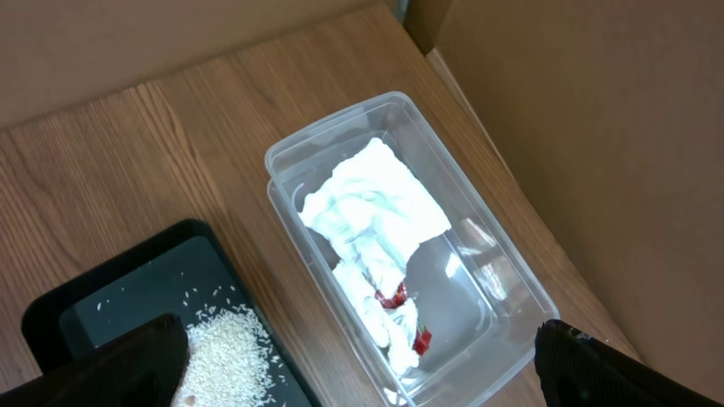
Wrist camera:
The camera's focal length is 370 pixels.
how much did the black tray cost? can't tell from the photo
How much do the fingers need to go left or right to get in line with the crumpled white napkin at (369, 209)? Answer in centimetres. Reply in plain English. Measured left/right from the fingertips, the crumpled white napkin at (369, 209) sits 0.6 centimeters to the right.
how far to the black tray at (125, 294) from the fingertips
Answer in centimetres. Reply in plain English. Right now, the black tray at (125, 294) is 39.7 centimeters from the gripper tips.
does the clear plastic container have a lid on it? no, it's open at the top.
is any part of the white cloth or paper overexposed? yes, its upper part looks blown out
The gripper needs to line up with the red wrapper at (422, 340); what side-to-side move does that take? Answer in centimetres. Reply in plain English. To line the gripper up with the red wrapper at (422, 340), it needs to move 6.7 centimeters to the right.
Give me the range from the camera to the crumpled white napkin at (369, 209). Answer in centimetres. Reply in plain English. The estimated depth of the crumpled white napkin at (369, 209) from the camera is 44.6 centimeters.
